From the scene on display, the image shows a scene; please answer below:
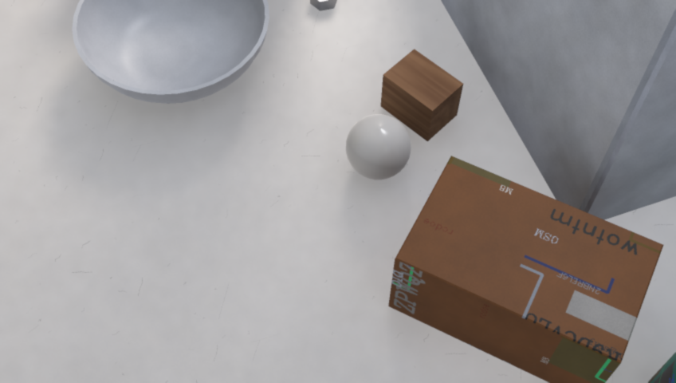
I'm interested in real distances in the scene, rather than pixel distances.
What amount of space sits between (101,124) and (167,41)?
82mm

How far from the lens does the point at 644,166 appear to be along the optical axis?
1.663 ft

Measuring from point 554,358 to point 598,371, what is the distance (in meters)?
0.02

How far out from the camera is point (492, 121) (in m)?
0.60

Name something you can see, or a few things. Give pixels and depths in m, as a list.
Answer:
- bowl (169, 45): 0.626 m
- block (421, 94): 0.564 m

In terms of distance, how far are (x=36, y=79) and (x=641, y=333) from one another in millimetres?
444

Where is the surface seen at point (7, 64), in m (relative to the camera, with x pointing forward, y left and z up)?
(0.621, 0.240, 0.093)

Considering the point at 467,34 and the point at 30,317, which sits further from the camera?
the point at 467,34

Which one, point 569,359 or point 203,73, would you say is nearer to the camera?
point 569,359

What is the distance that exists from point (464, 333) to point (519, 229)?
2.79 inches

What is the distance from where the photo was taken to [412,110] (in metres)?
0.57

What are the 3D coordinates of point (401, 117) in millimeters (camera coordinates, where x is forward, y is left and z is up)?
(592, -44, 51)

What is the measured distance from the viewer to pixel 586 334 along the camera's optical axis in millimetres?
444

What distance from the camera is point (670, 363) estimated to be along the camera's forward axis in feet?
1.46

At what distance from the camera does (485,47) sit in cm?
60.2

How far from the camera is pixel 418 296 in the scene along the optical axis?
1.608 feet

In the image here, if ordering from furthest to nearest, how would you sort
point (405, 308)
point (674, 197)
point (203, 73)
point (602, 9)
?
point (203, 73) → point (674, 197) → point (405, 308) → point (602, 9)

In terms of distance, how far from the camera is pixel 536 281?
460 millimetres
